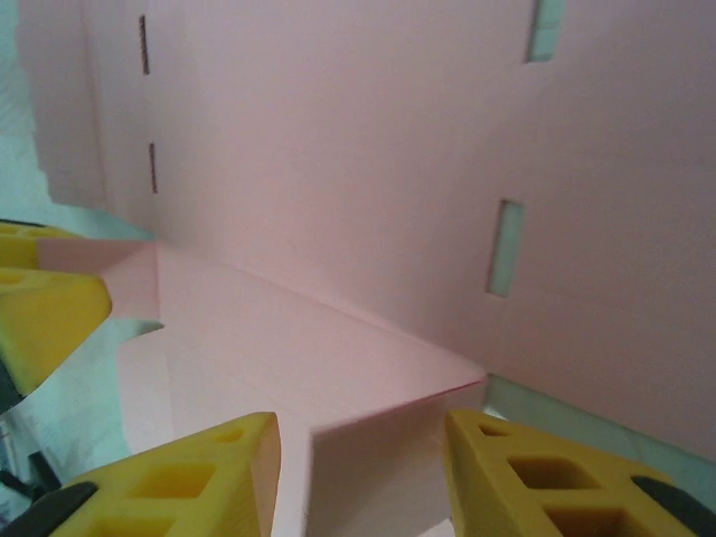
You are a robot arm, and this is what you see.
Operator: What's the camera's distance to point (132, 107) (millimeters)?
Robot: 183 millimeters.
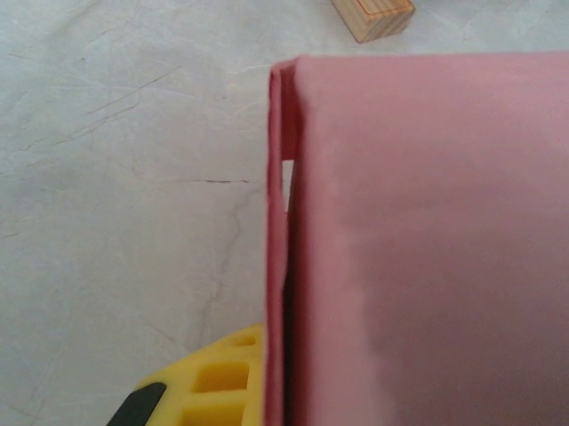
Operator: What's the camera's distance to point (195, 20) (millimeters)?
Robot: 172 millimeters.
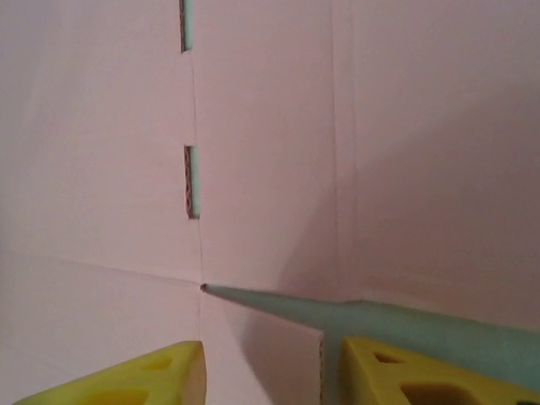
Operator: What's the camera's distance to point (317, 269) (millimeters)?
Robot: 103 millimeters.
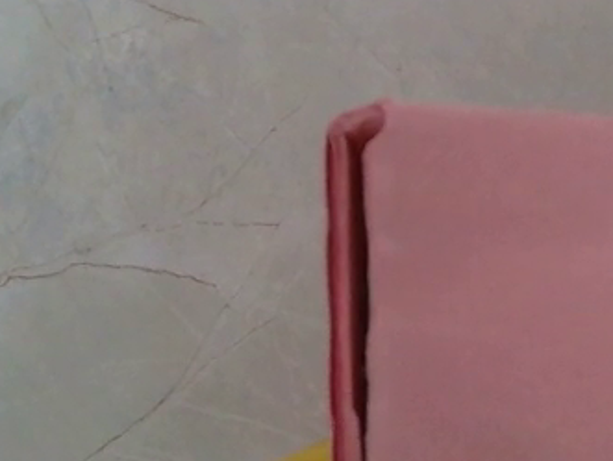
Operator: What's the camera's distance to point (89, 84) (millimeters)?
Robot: 155 millimeters.
